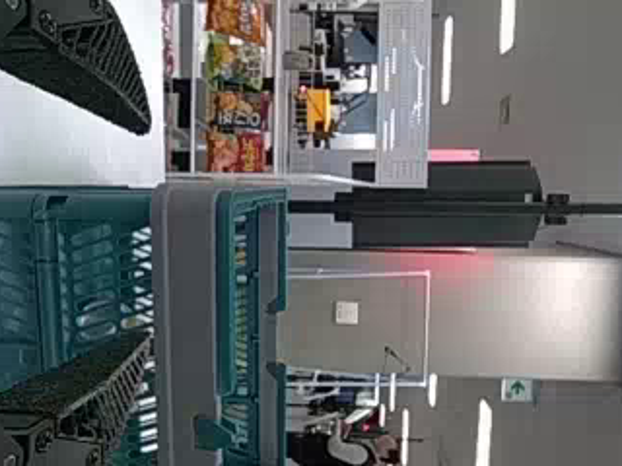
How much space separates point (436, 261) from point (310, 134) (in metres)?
6.030

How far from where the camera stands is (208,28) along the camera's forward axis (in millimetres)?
1468

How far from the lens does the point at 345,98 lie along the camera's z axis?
862.2 cm

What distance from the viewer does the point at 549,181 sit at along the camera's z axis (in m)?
3.153

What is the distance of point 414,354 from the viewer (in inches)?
93.10

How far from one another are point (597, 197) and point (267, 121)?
217.6 cm

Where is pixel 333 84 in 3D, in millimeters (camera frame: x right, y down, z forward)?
(464, -3070, 8657)

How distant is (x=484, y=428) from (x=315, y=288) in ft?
9.403

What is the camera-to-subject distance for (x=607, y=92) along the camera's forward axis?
98.92 inches

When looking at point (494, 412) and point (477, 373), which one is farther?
point (494, 412)

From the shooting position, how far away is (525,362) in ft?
7.605

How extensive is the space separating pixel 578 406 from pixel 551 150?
1806mm

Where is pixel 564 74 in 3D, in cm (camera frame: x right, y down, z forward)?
(184.4, -115.3, 300.9)

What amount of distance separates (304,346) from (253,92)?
145.9 centimetres

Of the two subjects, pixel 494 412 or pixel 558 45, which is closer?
pixel 558 45

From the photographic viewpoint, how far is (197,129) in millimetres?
1488

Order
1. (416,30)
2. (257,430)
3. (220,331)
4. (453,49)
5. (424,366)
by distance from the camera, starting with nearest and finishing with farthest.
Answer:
(220,331) → (257,430) → (416,30) → (424,366) → (453,49)

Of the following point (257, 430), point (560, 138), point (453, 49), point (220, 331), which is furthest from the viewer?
point (453, 49)

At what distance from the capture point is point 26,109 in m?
0.451

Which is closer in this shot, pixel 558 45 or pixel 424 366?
pixel 424 366

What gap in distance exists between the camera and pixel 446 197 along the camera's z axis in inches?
61.33

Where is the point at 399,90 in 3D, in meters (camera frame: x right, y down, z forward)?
(0.331, -0.534, 1.564)

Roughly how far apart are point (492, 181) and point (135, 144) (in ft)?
4.377
